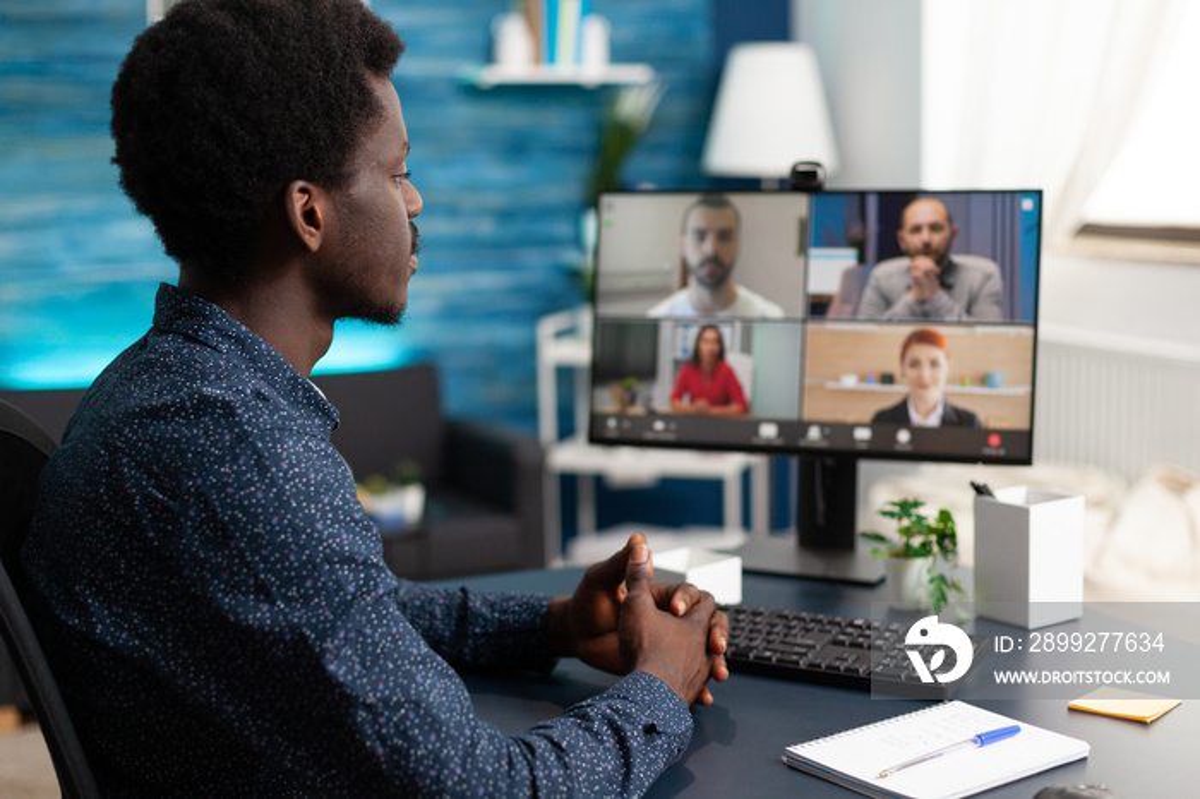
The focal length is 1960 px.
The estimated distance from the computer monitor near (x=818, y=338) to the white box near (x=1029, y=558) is 1.3 feet.
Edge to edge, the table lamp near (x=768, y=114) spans 1.0 feet.
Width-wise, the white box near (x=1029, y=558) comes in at 0.3 feet.
